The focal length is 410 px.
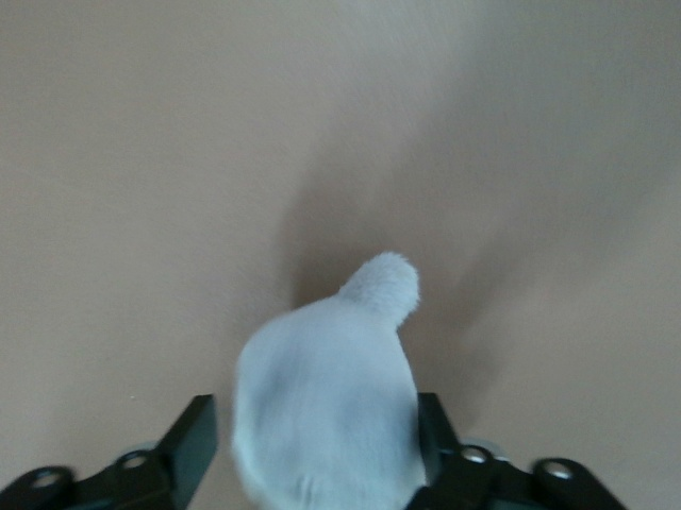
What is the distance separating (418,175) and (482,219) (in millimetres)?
35

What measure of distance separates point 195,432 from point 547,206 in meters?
0.166

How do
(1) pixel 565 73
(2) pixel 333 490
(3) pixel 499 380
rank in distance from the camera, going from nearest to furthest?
(2) pixel 333 490 < (1) pixel 565 73 < (3) pixel 499 380

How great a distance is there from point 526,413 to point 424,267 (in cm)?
9.0

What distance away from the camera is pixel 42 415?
0.231 meters

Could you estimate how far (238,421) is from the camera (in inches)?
5.69

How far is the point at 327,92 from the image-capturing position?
0.593 feet

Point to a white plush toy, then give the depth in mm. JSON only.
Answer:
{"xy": [331, 410], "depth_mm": 137}

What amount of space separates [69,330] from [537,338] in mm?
239

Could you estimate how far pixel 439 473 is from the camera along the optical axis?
103 millimetres

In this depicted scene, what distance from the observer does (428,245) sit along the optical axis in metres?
0.190

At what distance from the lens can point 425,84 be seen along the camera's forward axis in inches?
6.92

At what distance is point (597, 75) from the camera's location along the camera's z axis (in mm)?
168

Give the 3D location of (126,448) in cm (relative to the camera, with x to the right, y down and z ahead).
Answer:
(-12.2, 10.8, 22.9)

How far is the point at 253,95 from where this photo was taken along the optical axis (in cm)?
18.4

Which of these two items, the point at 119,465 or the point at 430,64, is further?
the point at 430,64

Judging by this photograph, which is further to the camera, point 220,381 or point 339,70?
point 220,381

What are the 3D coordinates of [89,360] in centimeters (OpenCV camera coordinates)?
(-13.6, 5.6, 21.9)
